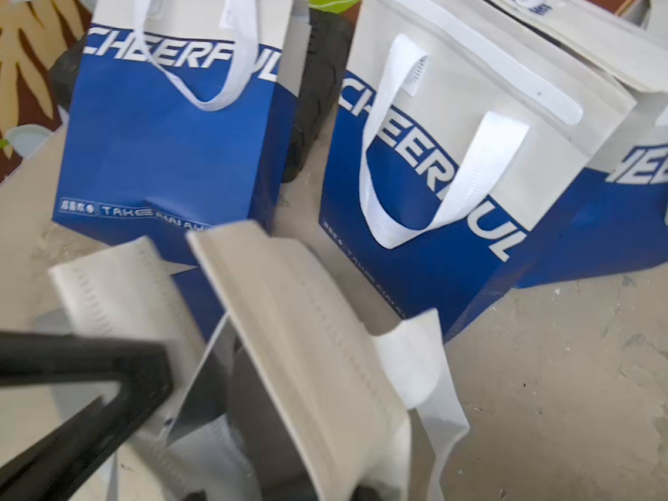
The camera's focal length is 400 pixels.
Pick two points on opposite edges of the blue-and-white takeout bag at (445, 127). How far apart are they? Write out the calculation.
Actual size ≈ 24.8 cm
Edges: (358, 267), (514, 18)
Apparent size = √((514 − 358)² + (267 − 18)²) = 294 px
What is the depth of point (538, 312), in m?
0.435
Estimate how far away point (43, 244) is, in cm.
48.9
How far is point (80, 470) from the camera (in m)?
0.100
